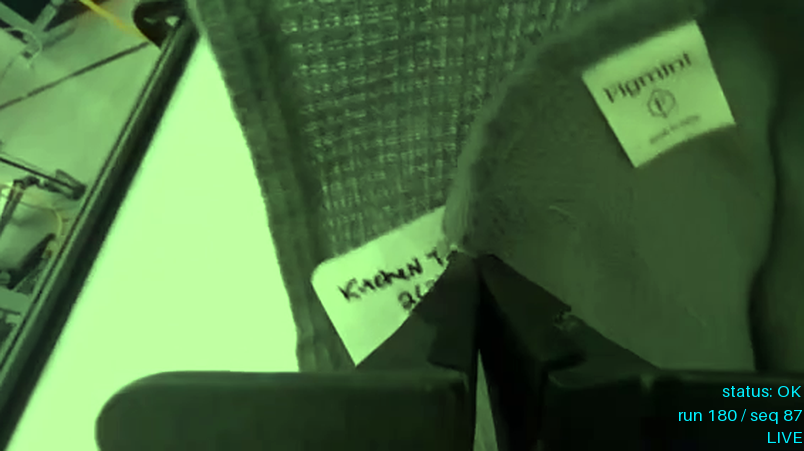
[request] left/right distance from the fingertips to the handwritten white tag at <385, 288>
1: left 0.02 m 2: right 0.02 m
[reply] 1
